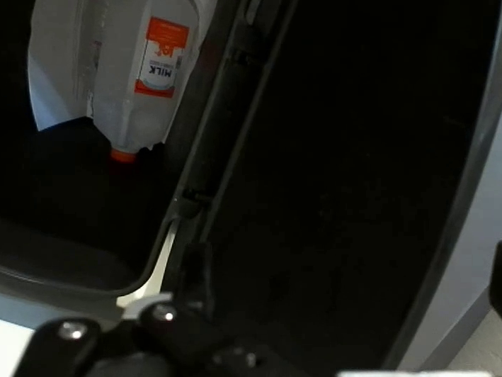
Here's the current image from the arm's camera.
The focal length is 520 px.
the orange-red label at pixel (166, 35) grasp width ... 56 millimeters
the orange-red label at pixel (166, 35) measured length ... 102 millimeters
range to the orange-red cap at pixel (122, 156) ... 779 millimeters
